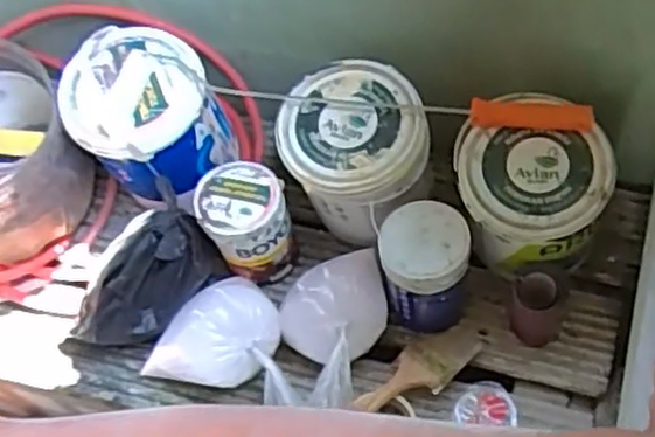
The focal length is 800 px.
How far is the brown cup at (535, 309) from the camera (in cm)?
101.6
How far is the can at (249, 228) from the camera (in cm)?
104.6
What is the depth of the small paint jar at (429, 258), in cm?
99.7
